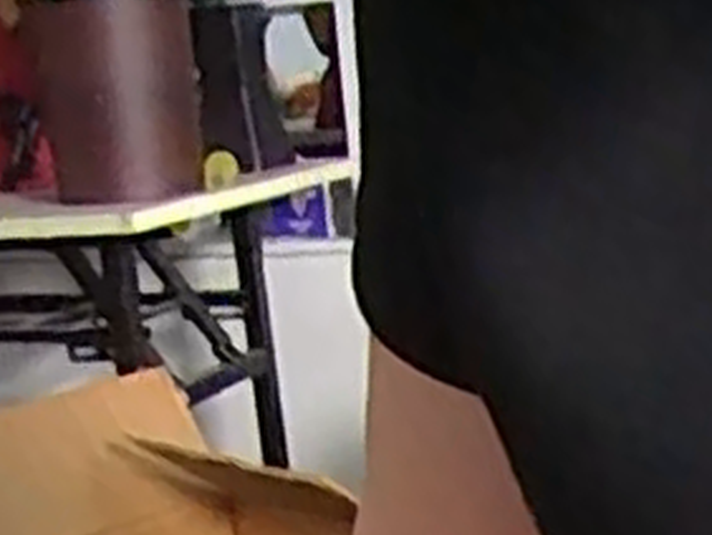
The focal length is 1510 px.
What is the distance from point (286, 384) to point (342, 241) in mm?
307

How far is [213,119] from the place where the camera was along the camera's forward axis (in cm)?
200.0

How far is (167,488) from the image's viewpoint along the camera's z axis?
5.576ft

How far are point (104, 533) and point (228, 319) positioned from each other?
23.85 inches

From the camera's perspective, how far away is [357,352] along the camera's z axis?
2296 mm

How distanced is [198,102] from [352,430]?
22.28 inches

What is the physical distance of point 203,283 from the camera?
7.587 feet

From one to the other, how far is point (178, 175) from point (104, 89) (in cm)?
13.5

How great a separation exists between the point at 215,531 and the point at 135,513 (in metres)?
0.126

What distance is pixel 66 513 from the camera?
1547 millimetres

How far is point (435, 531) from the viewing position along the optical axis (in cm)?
33.6

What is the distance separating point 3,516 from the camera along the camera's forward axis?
1.467m

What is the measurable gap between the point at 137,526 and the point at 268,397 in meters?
0.554

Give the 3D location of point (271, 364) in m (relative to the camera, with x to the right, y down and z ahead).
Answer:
(-0.120, 0.140, 2.177)

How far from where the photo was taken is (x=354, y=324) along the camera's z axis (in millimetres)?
2301

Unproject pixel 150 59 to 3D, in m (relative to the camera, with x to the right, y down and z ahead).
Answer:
(-0.249, -0.253, 1.908)

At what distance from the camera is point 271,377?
85.13 inches

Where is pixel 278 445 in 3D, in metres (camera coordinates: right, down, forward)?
(-0.110, 0.256, 2.173)
